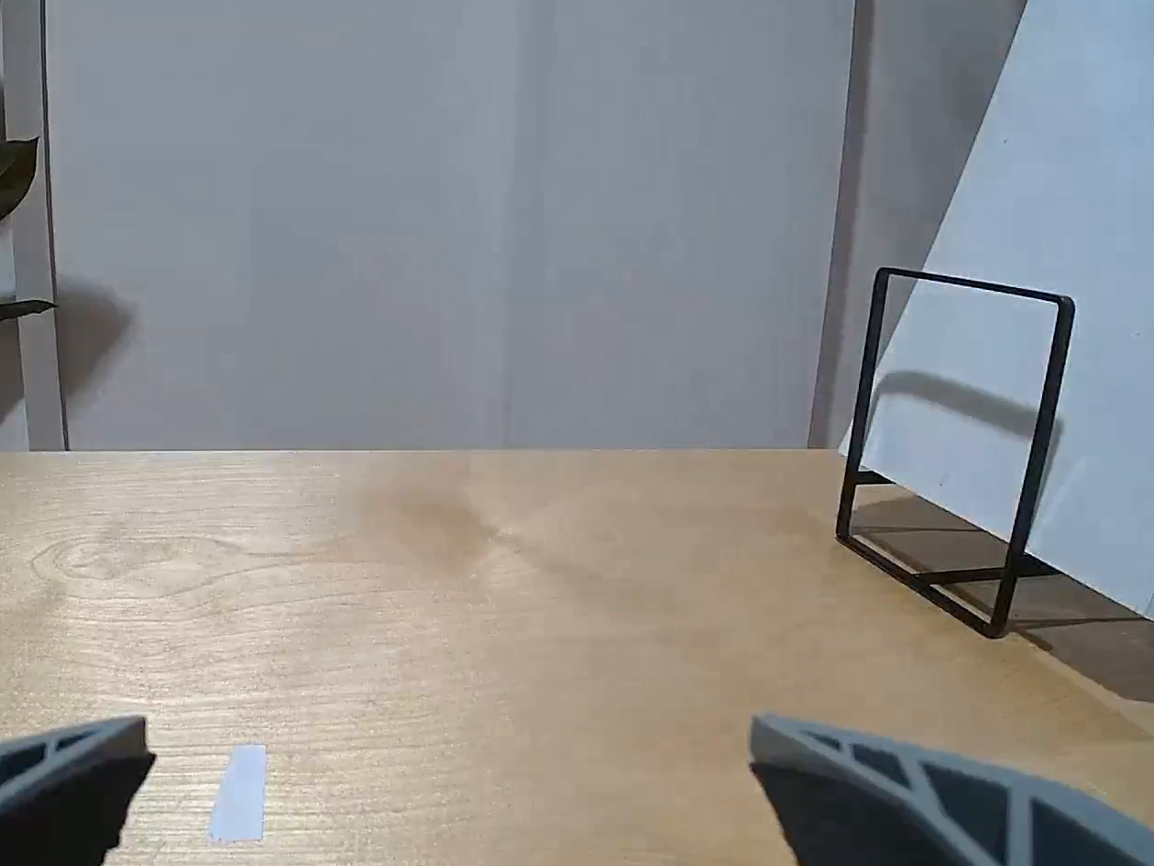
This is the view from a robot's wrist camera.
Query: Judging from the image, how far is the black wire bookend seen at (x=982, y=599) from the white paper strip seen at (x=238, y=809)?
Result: roughly 33.6 centimeters
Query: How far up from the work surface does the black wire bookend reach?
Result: roughly 3.0 centimeters
